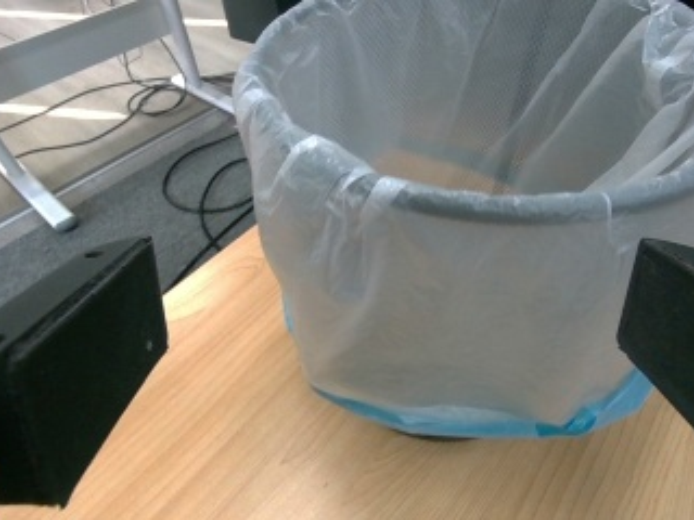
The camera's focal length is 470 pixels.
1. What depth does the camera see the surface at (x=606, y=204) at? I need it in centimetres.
15 cm
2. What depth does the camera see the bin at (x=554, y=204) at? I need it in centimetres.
15 cm
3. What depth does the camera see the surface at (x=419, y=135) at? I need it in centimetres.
37 cm
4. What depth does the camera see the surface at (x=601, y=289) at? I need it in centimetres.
17 cm
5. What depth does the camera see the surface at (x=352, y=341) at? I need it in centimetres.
23 cm
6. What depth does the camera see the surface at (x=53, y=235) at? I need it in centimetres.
147 cm
